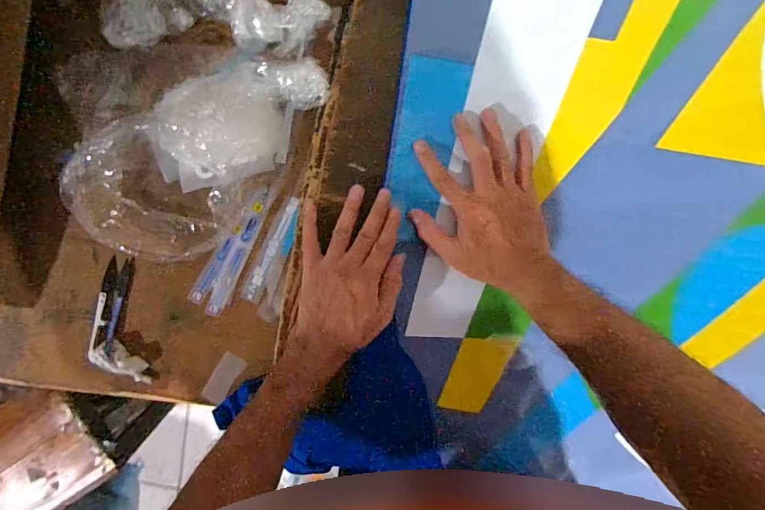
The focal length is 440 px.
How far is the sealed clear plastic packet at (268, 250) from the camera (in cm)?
52.2
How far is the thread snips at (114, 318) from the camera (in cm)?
51.2
